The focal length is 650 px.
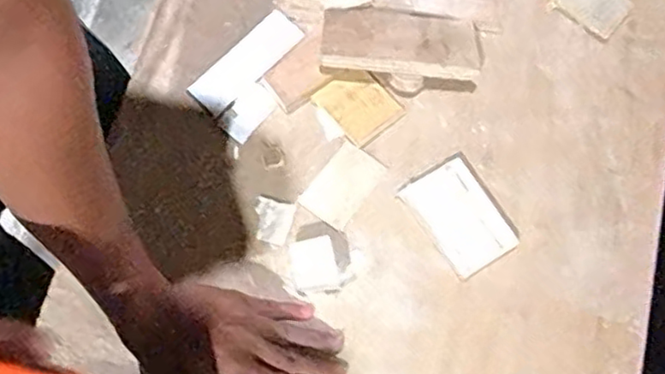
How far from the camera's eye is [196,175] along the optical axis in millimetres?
618

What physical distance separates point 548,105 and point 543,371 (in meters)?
0.253

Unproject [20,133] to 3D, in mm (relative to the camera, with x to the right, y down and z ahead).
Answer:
(-166, -28, 349)

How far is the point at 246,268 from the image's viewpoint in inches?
23.21

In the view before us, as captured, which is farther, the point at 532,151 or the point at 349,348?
the point at 532,151

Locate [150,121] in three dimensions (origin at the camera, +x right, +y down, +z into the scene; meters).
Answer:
(-0.175, -0.063, 0.630)

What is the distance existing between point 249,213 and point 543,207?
0.897ft

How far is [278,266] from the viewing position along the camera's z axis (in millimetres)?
588

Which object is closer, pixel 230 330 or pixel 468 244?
pixel 230 330

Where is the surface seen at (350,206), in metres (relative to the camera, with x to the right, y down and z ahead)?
(0.017, 0.018, 0.607)

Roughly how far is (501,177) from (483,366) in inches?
6.91

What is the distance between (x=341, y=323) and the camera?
0.576 metres

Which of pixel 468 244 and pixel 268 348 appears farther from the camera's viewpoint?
pixel 468 244

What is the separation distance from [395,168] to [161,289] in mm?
241

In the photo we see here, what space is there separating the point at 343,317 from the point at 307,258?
62 mm

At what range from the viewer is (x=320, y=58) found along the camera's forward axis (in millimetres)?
608

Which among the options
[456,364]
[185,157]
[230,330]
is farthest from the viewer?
[185,157]

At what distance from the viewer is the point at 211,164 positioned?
0.620 m

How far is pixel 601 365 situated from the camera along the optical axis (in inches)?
22.15

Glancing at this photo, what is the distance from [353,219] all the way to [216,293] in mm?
148

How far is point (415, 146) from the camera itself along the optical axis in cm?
62.3

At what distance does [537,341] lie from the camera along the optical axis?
1.863 feet

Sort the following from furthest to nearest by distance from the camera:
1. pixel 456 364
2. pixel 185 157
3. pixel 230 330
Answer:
1. pixel 185 157
2. pixel 456 364
3. pixel 230 330
